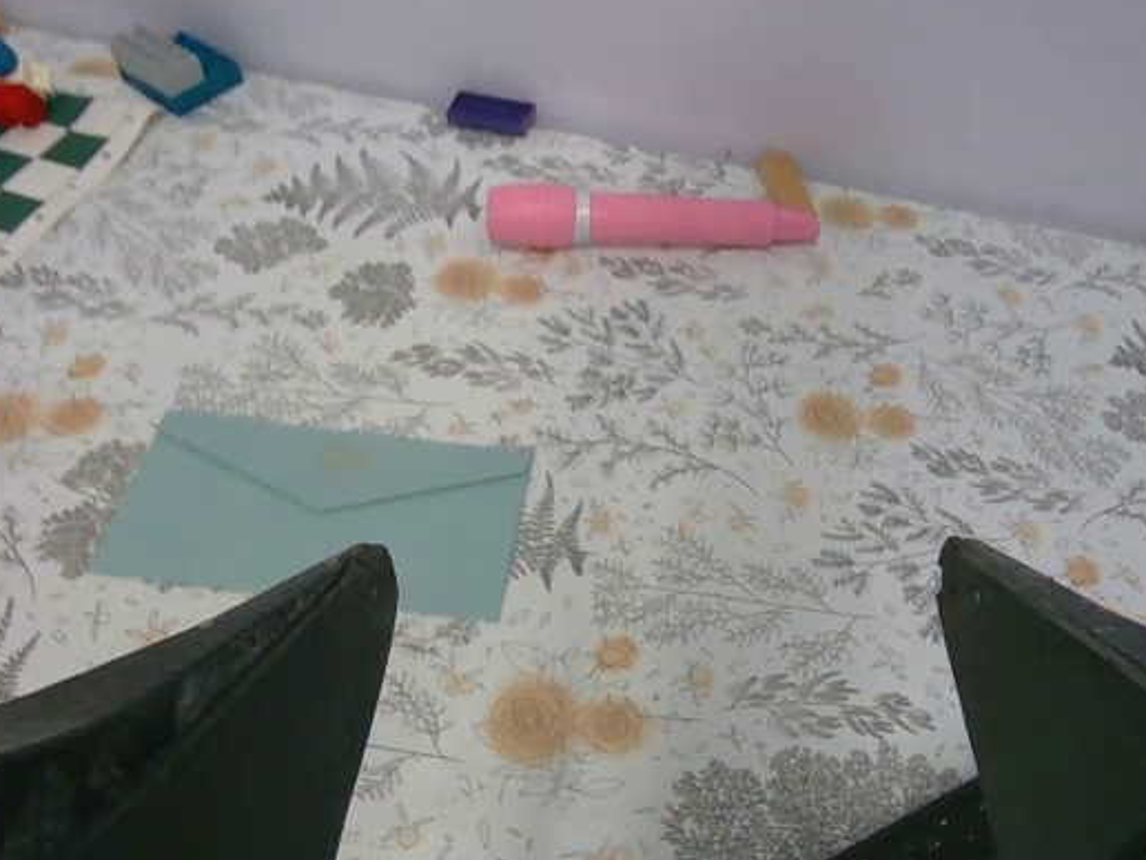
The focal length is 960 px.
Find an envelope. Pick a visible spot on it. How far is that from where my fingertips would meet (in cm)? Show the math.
Where the fingertips would meet: at (664, 563), depth ~ 14.9 cm
Envelope: at (258, 495), depth ~ 54.0 cm
Forward = object depth - fingertip depth = 54.0 - 14.9 = 39.1 cm
Right of the fingertips ~ -23.2 cm
Down from the fingertips ~ 1.0 cm
Straight-line distance = sqrt(forward**2 + right**2 + down**2) = sqrt(39.1**2 + (-23.2)**2 + 1.0**2) = 45.5 cm
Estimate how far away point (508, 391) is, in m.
0.599
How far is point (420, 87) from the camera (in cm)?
76.7
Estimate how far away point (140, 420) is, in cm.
56.5
